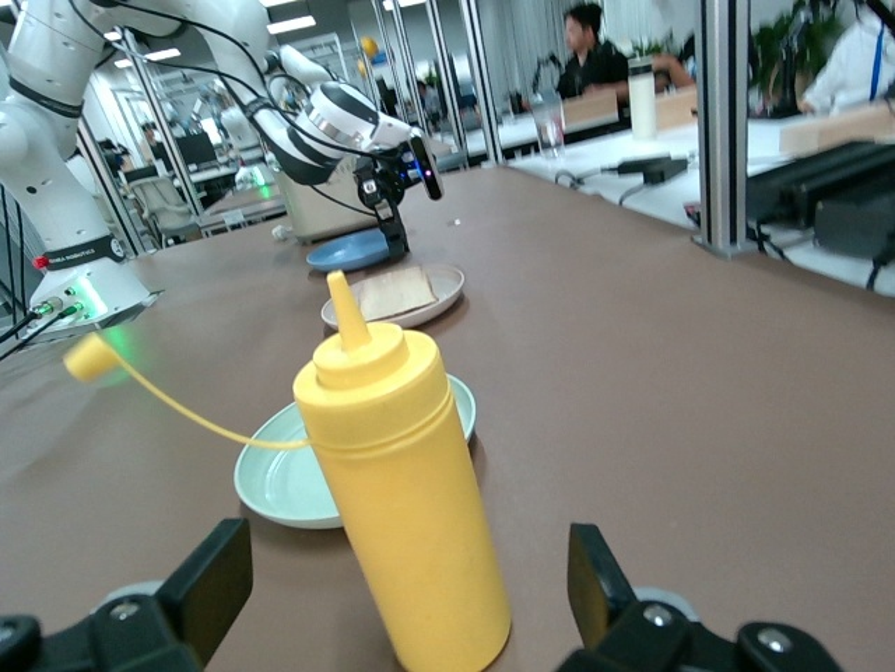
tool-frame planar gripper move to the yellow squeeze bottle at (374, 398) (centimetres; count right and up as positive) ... (-1.6, 3.5)
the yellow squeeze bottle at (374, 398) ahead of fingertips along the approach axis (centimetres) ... 3.2
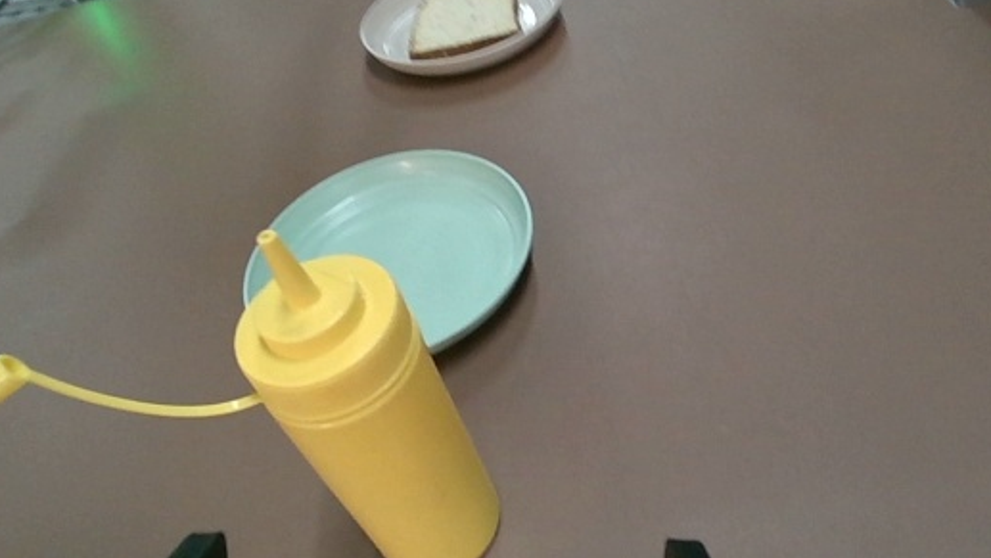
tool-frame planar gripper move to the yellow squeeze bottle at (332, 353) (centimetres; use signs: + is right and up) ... (-4.4, 2.8)
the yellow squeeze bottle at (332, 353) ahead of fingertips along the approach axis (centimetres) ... 8.3
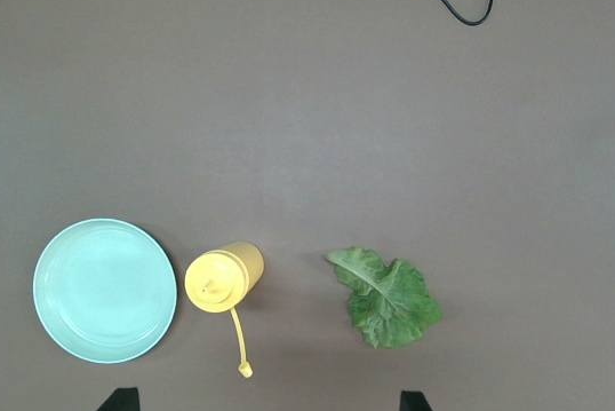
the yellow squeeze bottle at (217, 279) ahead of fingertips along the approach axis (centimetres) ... 28.3
